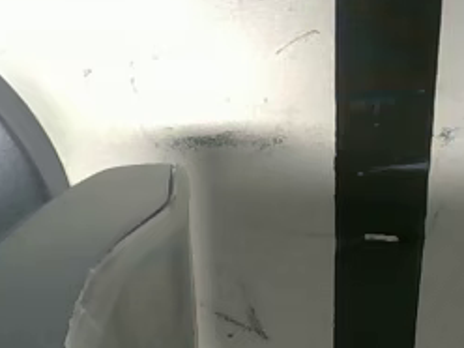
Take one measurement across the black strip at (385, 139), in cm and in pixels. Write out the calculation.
True size ≈ 1.9 cm
Edges: (338, 136), (429, 143)
Size in pixels = √((429 - 338)² + (143 - 136)²) = 91 px
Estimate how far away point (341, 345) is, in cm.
18.9
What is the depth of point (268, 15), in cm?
14.8
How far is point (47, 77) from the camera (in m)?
0.167
